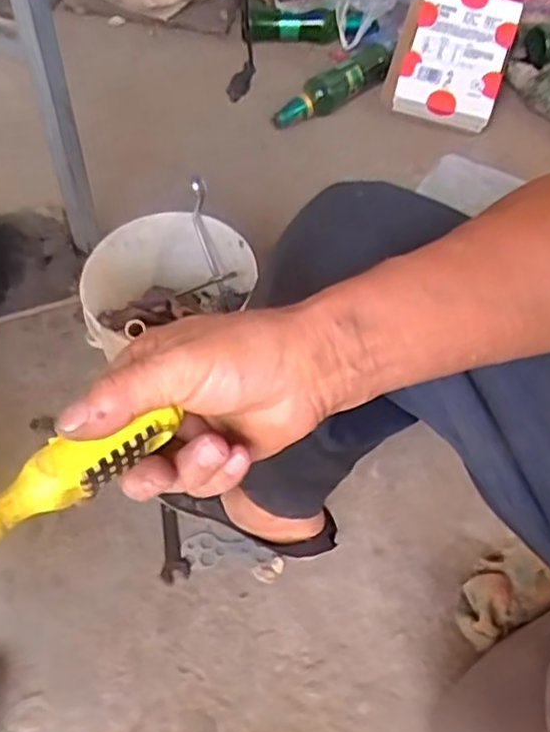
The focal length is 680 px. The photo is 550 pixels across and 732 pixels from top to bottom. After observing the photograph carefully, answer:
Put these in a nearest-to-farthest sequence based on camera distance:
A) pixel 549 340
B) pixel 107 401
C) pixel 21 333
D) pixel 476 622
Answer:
pixel 107 401 < pixel 549 340 < pixel 476 622 < pixel 21 333

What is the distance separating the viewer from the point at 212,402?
30.2 cm

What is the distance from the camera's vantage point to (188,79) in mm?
1306

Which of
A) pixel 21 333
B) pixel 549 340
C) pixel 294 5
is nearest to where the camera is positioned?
pixel 549 340

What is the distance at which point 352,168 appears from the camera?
119.5cm

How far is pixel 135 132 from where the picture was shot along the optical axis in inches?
51.20

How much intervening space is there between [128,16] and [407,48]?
22.21 inches

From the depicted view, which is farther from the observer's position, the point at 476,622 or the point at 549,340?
the point at 476,622

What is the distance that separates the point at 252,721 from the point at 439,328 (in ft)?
1.863

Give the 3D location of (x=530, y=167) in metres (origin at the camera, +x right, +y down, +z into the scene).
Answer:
(0.426, -0.332, 1.159)

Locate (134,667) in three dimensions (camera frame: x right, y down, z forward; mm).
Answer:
(-155, 334, 745)

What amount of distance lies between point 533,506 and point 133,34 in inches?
48.82

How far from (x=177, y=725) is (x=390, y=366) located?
567 millimetres

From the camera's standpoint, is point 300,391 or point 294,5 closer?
point 300,391

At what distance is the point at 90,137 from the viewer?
1276 millimetres

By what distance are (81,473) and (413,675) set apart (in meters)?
0.595

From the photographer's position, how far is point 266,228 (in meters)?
1.177

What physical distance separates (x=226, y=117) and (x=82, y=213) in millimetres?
425

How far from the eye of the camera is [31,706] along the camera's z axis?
731 millimetres

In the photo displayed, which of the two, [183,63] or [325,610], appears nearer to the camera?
[325,610]

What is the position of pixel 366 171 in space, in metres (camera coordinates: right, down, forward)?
(0.157, -0.335, 1.191)

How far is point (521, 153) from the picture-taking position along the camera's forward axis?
1.164 metres

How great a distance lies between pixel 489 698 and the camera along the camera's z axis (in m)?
0.559
